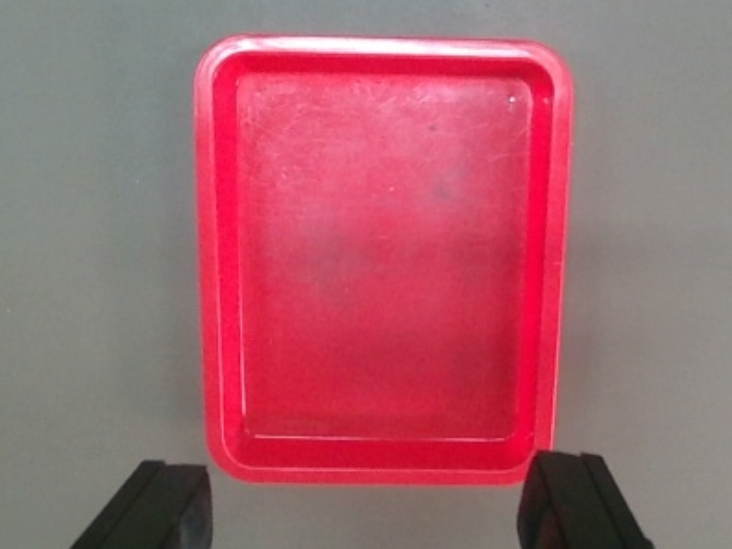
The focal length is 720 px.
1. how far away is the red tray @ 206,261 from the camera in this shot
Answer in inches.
20.7 in
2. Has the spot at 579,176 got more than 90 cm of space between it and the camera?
nope
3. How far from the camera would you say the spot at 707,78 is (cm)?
50.5 cm
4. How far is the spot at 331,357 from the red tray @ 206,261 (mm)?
122 mm
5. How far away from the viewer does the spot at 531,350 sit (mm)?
542 mm
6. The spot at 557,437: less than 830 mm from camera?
yep
